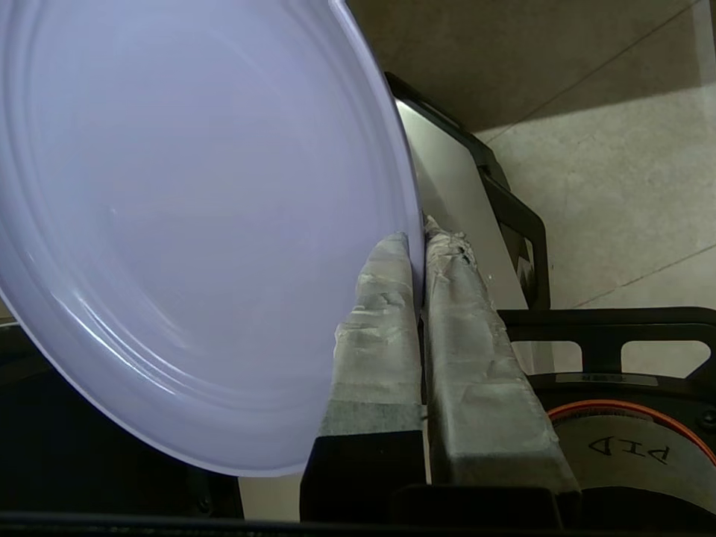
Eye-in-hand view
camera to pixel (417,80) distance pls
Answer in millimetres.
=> Approximately 796mm
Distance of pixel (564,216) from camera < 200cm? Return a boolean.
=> True
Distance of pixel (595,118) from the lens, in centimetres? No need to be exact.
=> Approximately 73cm
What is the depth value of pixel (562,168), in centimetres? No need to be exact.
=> Approximately 77cm
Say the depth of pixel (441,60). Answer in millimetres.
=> Approximately 771mm
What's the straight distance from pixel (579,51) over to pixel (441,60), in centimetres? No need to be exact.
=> Approximately 21cm
